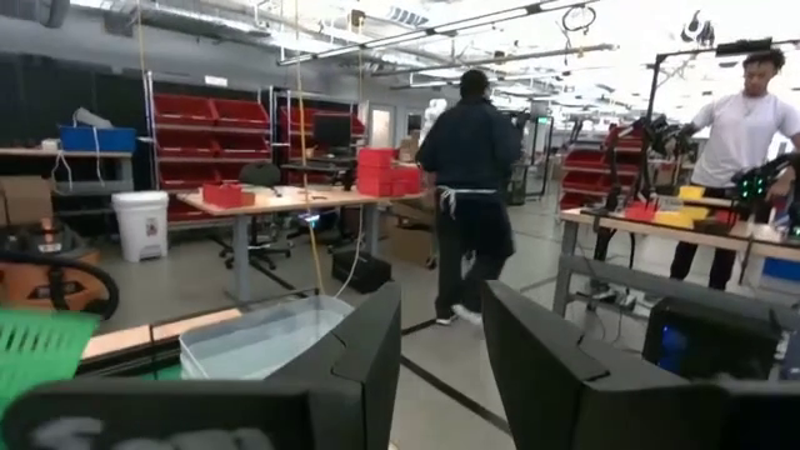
Q: How do I reposition the tool tip sideways and up or down so it's aimed at the basket located at [45, 338]? Tell me briefly.
A: That's 28.7 cm left and 13.3 cm down.
Q: How far must the end effector move forward until its tips are level with the basket located at [45, 338]? Tell me briefly.
A: 16.3 cm along the approach axis.
